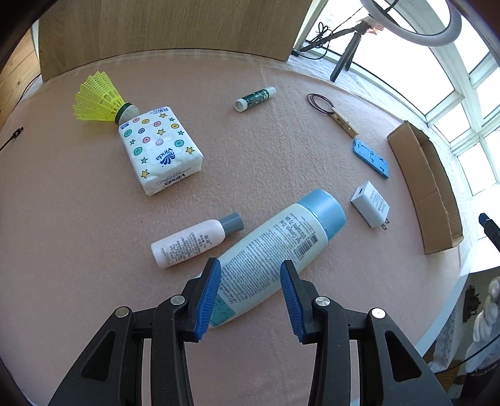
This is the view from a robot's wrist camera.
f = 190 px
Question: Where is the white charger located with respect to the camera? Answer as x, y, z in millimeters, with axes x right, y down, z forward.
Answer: (134, -12, 189)

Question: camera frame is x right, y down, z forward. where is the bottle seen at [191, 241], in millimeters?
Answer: (-41, 20, 128)

